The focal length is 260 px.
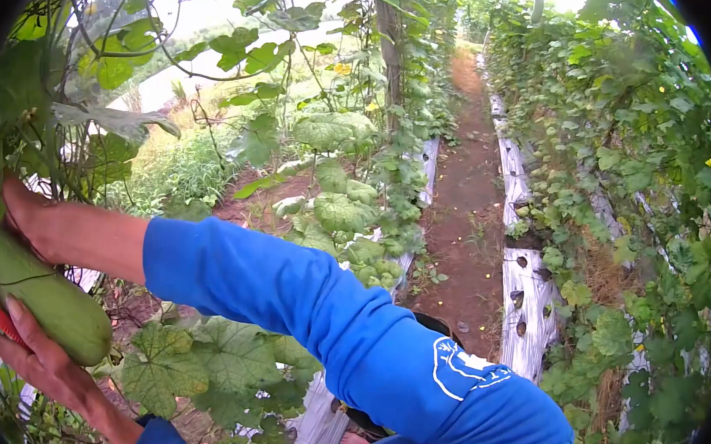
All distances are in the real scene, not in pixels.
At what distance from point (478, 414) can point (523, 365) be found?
1565 mm

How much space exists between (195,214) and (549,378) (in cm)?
155.8

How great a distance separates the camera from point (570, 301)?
125.4 centimetres

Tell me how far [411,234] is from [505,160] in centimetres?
182.7

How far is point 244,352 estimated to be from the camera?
1.206 ft

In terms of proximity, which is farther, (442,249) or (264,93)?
(442,249)

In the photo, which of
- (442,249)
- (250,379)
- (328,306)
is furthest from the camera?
(442,249)

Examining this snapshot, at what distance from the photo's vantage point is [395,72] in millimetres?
1239

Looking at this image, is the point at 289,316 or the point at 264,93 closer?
the point at 289,316

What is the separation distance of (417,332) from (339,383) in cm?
7.0

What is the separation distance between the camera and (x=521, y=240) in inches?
70.75

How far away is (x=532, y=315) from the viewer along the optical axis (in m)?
1.349

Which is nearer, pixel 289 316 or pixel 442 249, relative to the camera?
pixel 289 316

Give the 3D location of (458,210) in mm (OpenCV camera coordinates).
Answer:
(927, -114, 2212)

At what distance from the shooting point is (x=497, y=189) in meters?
2.379

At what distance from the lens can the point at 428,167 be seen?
2519 mm

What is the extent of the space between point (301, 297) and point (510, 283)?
187.2 centimetres

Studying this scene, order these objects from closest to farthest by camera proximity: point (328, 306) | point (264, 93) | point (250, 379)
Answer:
1. point (328, 306)
2. point (250, 379)
3. point (264, 93)

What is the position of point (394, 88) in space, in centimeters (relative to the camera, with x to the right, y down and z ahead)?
(21.9, -75.3, 130.9)

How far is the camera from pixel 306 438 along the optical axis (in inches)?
36.07

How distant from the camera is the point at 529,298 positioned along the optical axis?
143.9cm

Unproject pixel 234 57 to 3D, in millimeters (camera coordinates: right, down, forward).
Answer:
(-296, -419, 500)

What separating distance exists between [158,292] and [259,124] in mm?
589
